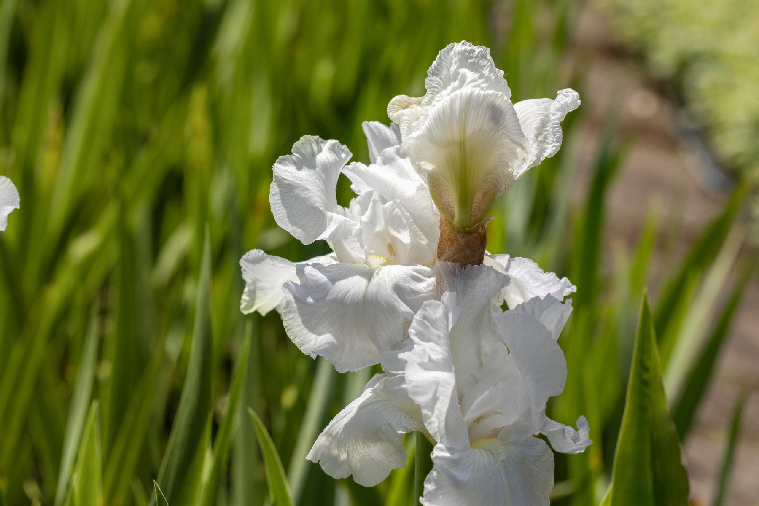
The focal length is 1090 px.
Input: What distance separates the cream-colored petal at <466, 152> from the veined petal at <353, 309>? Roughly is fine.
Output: approx 3in
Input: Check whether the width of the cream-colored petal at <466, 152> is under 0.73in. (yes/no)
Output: no
